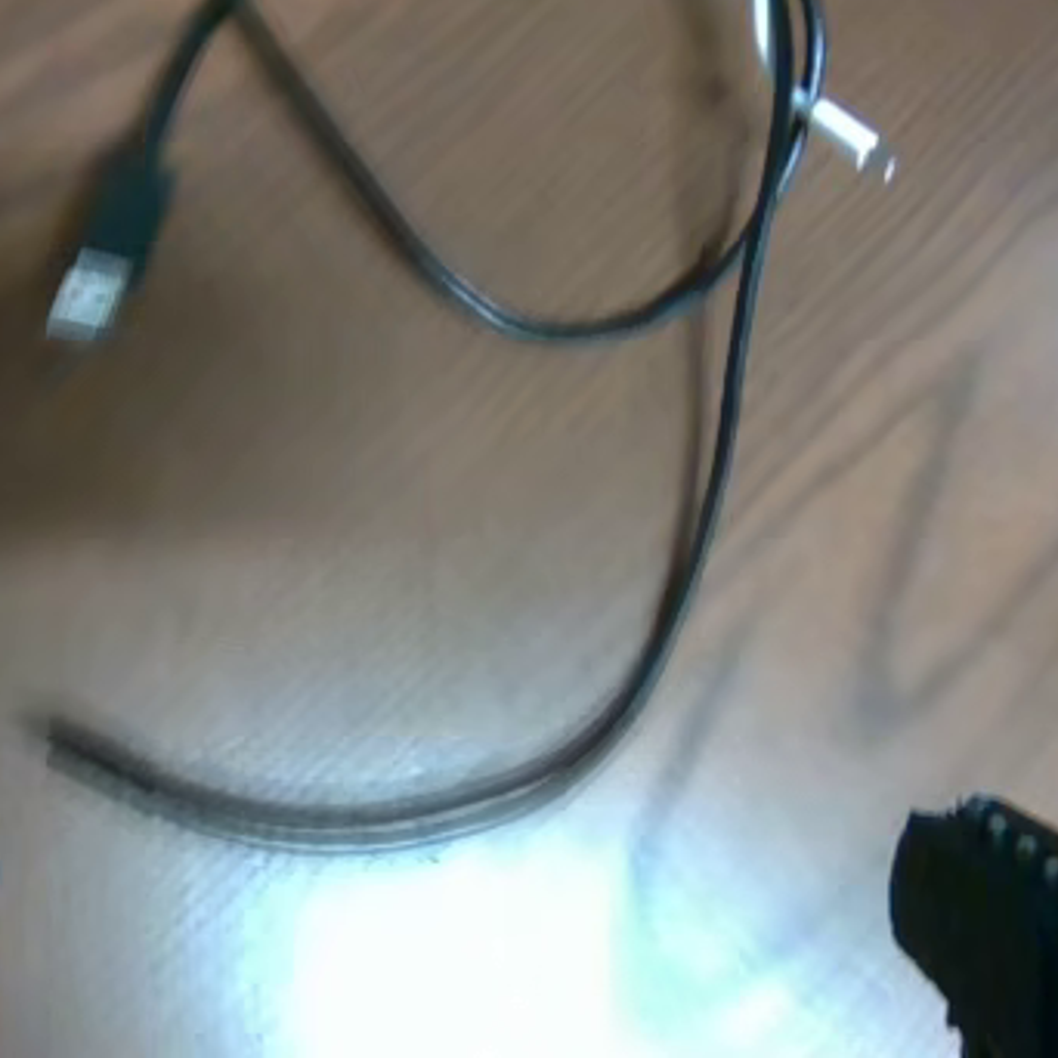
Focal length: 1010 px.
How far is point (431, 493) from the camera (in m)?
0.240
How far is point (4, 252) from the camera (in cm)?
21.5
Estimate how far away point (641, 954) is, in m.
0.248
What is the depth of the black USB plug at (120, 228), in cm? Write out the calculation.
Physical span ~ 4.6 cm
Endpoints: (78, 341), (149, 153)
Span in pixels = sqrt((149 - 78)**2 + (341 - 153)**2) = 201 px
Distance from the camera = focal length * physical span / span in pixels = 1010 * 4.6 / 201 = 23.1 cm
